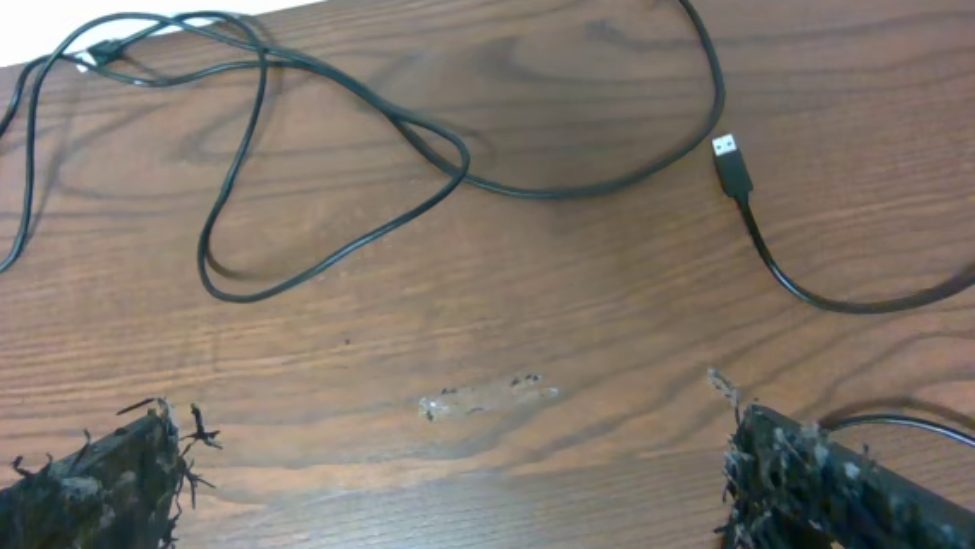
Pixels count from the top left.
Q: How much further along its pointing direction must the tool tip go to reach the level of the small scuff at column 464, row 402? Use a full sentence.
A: Along the tool axis, the small scuff at column 464, row 402 sits beyond the tool tip by 19.4cm.
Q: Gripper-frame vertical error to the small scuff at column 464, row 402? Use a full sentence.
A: For the arm to point straight at the small scuff at column 464, row 402, its up/down shift in the gripper's own frame is 14.0cm down.
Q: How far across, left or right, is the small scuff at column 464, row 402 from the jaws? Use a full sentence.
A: The left-right offset of the small scuff at column 464, row 402 with respect to the end effector is 1.2cm to the right.
